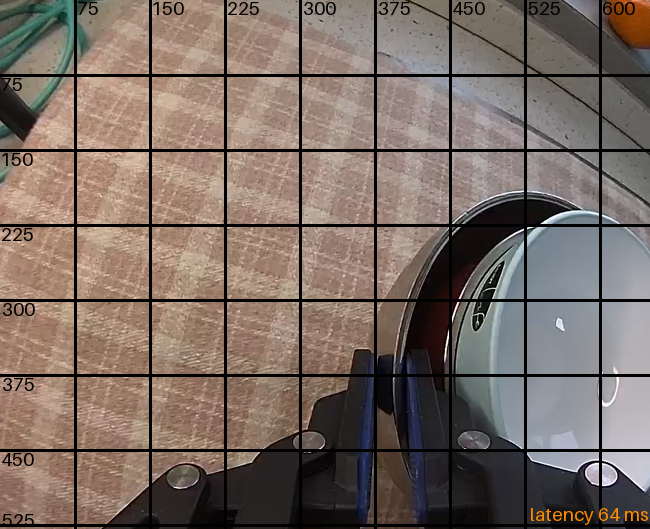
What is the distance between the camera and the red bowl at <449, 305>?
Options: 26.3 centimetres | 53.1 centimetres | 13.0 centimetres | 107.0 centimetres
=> 13.0 centimetres
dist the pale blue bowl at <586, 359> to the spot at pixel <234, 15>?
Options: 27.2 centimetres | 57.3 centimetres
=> 27.2 centimetres
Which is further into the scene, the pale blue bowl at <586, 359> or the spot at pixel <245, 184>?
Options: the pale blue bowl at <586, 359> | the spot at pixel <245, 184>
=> the spot at pixel <245, 184>
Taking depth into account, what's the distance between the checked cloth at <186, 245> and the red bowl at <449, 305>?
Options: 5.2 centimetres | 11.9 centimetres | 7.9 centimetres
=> 11.9 centimetres
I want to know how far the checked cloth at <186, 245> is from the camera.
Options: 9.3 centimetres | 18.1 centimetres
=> 18.1 centimetres
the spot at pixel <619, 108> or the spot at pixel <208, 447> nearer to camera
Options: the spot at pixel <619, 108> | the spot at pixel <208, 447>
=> the spot at pixel <208, 447>
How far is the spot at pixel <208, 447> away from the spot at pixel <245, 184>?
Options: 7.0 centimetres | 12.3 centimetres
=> 12.3 centimetres
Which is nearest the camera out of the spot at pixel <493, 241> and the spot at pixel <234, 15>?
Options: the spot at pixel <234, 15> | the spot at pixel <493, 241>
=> the spot at pixel <493, 241>
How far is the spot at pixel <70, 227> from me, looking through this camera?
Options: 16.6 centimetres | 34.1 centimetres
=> 16.6 centimetres
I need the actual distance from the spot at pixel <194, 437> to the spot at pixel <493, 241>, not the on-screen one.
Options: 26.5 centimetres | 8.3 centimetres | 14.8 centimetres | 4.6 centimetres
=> 14.8 centimetres
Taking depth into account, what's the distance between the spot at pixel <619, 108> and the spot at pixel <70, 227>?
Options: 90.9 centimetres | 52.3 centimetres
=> 52.3 centimetres
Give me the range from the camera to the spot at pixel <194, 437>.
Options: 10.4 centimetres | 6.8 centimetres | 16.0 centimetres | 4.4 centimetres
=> 16.0 centimetres
